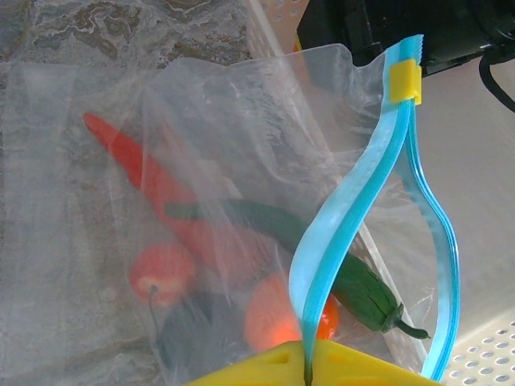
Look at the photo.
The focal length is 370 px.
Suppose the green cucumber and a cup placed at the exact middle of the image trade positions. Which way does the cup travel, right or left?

Right.

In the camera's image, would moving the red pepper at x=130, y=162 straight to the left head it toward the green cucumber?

No.

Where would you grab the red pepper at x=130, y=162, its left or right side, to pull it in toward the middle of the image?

Right.

